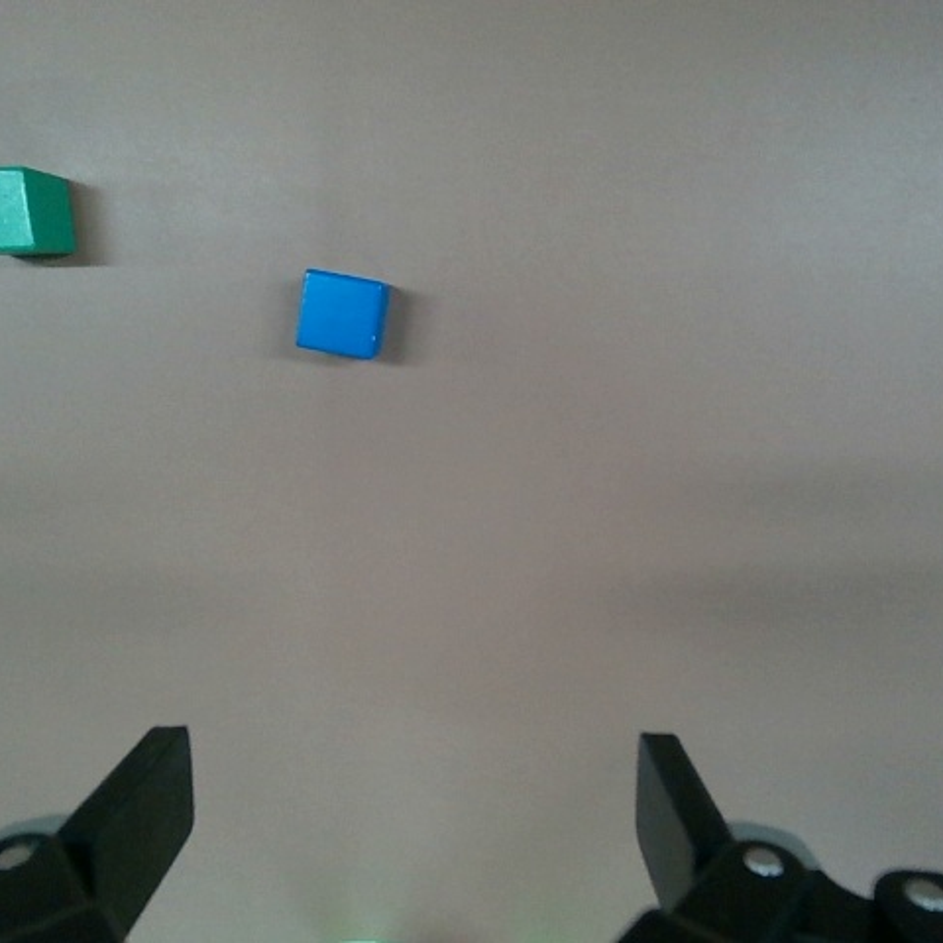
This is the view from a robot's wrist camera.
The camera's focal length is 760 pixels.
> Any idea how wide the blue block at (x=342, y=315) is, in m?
0.056
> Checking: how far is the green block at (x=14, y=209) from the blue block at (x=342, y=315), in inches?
8.3
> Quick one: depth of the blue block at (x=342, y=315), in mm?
475
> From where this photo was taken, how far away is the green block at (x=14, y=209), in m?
0.462
